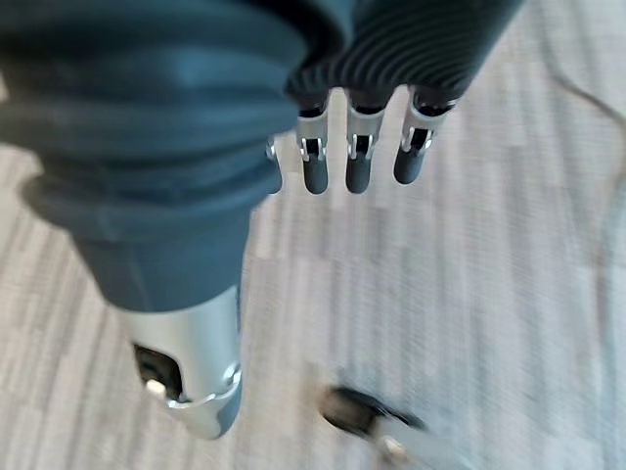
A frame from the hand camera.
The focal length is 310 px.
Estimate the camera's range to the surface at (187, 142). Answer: 4.7 centimeters
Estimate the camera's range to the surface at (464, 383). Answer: 54.5 centimeters
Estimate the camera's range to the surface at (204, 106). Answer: 4.6 centimeters
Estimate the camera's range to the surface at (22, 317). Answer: 91.1 centimeters
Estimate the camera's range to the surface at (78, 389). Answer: 78.3 centimeters
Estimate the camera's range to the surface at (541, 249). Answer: 56.2 centimeters
